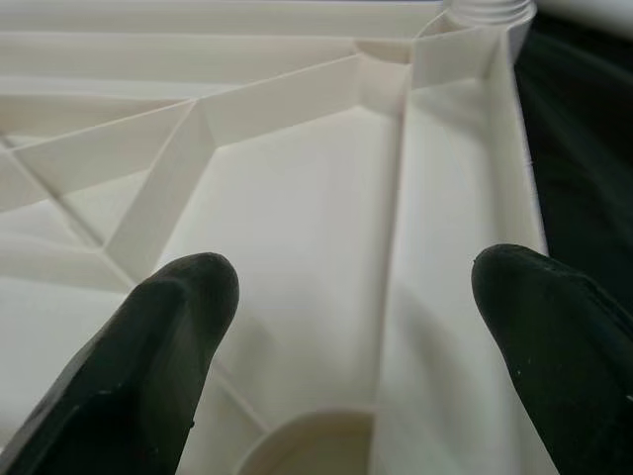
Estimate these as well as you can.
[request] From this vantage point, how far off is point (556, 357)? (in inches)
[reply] Roughly 2.8 in.
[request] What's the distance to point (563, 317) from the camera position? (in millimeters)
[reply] Approximately 70 mm.
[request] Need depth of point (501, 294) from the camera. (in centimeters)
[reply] Looks like 9.0 cm.
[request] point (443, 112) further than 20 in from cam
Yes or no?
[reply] no
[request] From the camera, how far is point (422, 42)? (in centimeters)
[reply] Somewhere near 25.0 cm.
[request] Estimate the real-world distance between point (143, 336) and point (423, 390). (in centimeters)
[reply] About 10.1 cm, straight-line.
